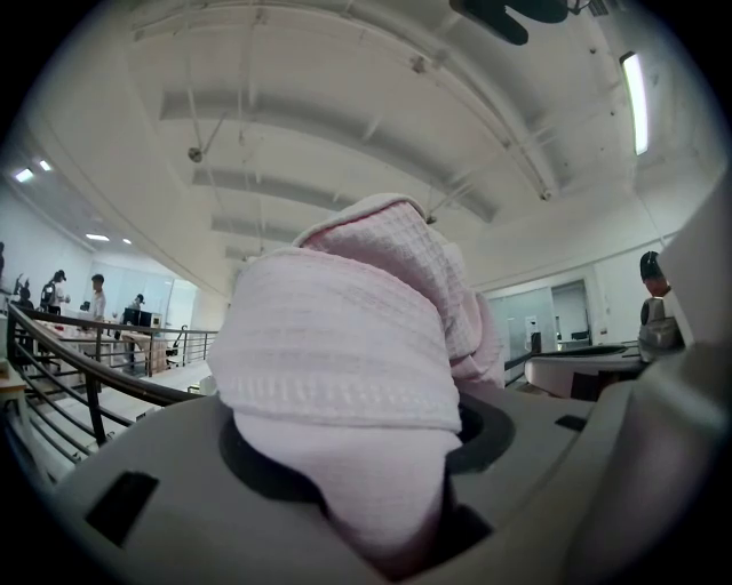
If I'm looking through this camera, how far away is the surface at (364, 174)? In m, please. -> 2.42 m.
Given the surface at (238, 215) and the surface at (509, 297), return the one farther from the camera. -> The surface at (509, 297).
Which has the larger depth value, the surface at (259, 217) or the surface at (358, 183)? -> The surface at (259, 217).
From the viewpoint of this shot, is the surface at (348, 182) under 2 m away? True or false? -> False.
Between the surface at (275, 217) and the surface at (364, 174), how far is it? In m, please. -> 2.09 m.
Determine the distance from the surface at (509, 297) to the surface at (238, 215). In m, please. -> 6.67 m.
